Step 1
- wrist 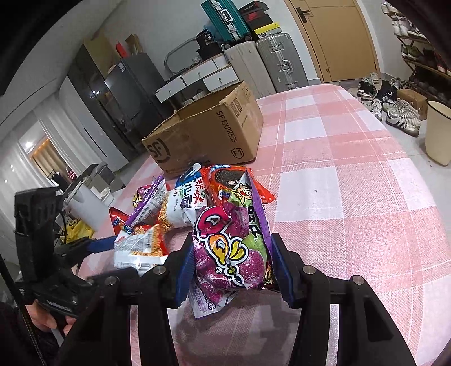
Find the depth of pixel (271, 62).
60.0 inches
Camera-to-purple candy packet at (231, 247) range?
4.2 inches
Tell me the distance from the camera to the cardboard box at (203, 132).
11.2 inches
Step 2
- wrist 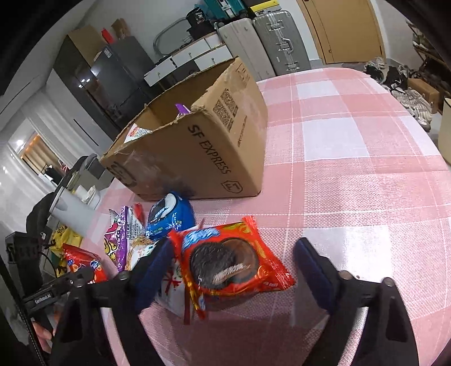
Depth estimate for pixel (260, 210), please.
7.3 inches
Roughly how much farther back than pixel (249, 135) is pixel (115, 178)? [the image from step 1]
64.3 inches
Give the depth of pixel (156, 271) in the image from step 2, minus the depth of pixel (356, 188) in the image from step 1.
-3.6 inches
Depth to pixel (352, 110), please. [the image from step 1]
11.7 inches
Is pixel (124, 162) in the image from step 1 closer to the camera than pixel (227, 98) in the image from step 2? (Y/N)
N
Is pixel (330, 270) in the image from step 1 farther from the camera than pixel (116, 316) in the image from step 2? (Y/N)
Y
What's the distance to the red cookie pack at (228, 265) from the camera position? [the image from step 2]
4.7 inches
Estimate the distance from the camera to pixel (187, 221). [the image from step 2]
7.7 inches
